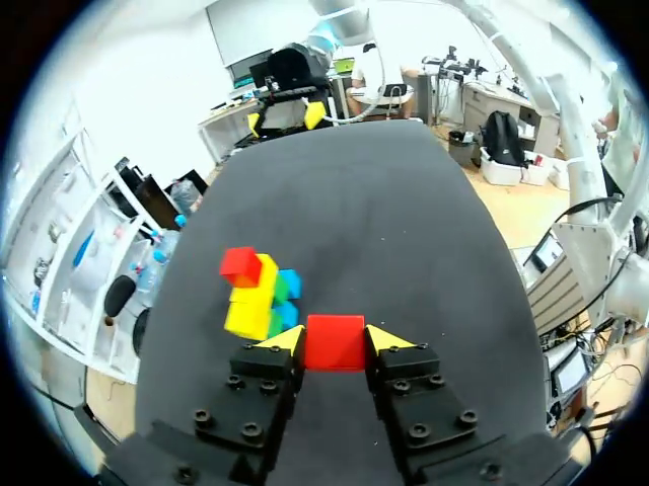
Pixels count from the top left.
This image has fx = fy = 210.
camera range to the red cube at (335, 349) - 4.0 inches
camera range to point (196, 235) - 16.9 inches
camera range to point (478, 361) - 7.3 inches
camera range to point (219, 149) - 99.8 inches
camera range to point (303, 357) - 3.8 inches
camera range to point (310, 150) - 21.8 inches
